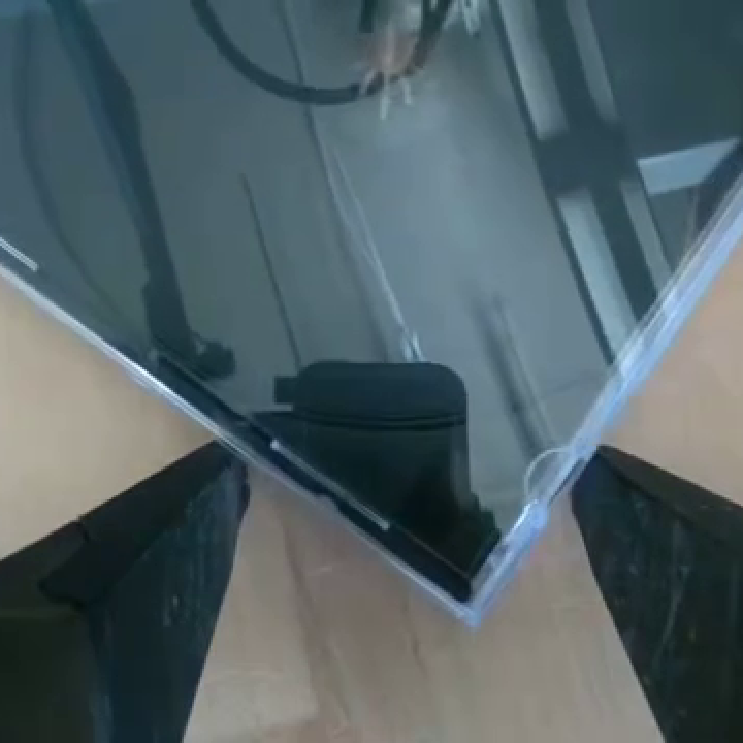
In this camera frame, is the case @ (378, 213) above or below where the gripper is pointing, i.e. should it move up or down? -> Up
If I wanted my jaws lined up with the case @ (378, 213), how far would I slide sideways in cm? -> 0.5 centimeters to the left
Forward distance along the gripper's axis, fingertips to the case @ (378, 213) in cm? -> 1.3 centimeters
